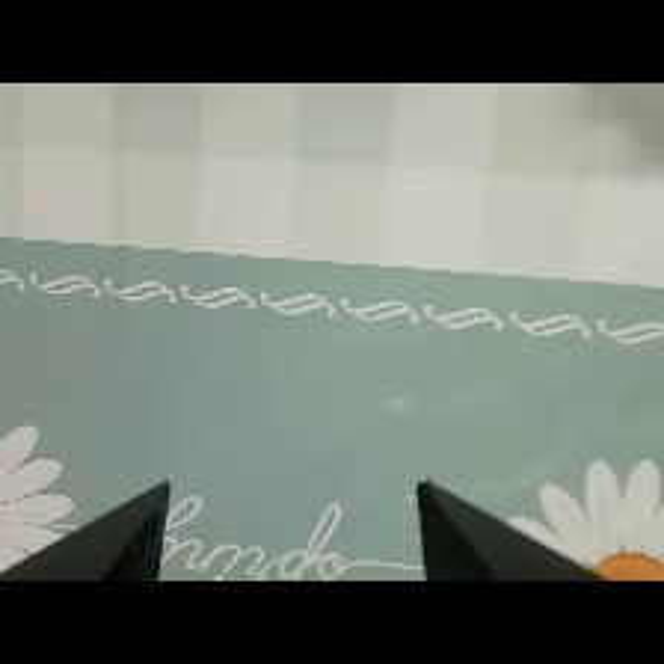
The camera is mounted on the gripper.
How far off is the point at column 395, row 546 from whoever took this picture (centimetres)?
31.1
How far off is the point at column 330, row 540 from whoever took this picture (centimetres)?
31.3
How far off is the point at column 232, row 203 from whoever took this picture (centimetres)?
29.5
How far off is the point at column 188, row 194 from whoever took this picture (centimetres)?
29.7
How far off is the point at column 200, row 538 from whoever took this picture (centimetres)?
32.0
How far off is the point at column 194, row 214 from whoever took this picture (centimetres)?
29.8
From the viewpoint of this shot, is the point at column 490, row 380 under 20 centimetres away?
no
